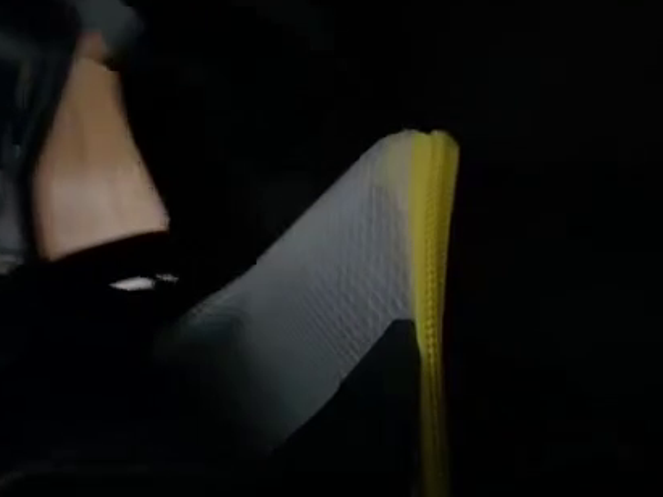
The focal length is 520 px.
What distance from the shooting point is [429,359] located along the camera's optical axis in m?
0.086

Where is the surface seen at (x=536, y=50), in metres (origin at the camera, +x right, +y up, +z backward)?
(0.062, 0.060, -0.154)

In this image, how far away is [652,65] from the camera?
0.435ft

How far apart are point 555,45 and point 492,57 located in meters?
0.019

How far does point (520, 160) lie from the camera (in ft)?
0.508

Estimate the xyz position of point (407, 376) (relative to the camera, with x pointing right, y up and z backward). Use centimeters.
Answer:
(1.1, -1.9, -7.8)

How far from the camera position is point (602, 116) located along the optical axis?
14.1 cm

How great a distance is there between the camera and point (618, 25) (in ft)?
0.456

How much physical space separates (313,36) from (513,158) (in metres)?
0.083

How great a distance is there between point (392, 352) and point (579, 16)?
0.396 feet

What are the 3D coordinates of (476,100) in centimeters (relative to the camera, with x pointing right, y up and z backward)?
(4.7, 4.7, -16.4)

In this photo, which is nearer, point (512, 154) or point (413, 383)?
point (413, 383)

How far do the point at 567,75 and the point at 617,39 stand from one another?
15mm

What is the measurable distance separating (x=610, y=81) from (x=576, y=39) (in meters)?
0.017

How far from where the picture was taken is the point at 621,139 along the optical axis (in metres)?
0.137

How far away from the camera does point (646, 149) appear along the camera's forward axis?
0.436ft

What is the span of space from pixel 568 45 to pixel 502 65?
0.066 ft

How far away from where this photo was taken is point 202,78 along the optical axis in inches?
6.98

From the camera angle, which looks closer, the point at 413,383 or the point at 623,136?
the point at 413,383

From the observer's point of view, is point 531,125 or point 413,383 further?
point 531,125

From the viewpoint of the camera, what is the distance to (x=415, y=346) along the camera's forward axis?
0.089 m
